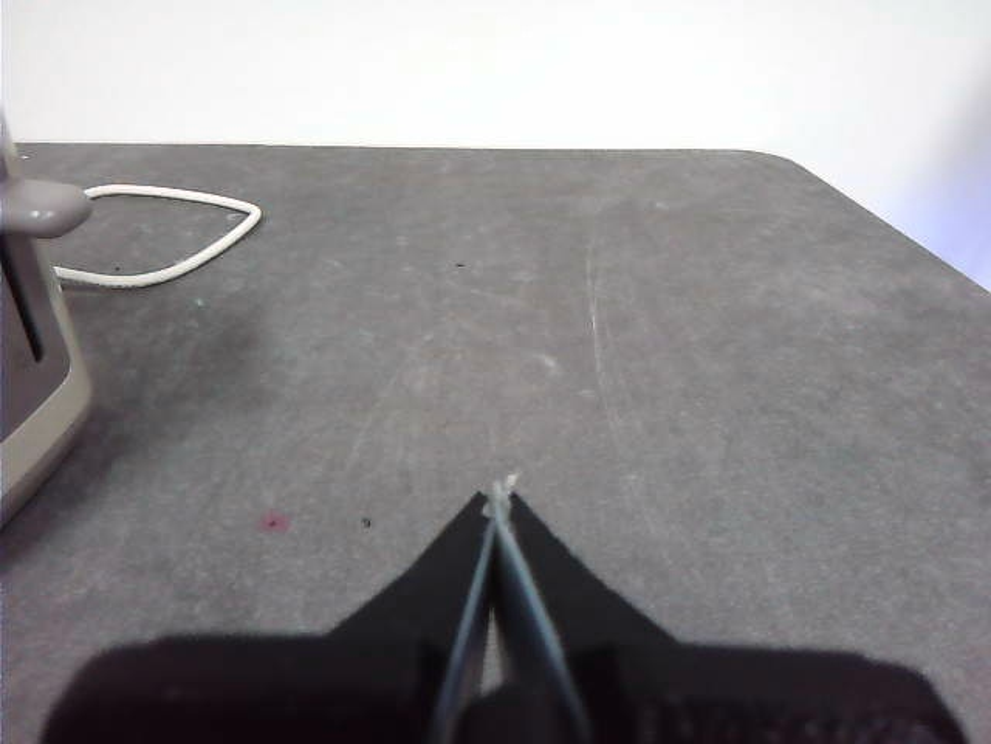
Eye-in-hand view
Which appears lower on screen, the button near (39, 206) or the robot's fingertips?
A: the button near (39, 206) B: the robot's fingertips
B
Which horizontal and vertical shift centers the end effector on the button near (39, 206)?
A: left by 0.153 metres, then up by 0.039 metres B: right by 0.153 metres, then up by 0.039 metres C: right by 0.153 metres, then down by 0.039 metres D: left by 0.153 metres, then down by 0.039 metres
A
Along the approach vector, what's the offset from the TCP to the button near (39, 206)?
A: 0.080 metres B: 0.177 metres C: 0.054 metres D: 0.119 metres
D
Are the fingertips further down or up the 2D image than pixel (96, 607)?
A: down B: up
B
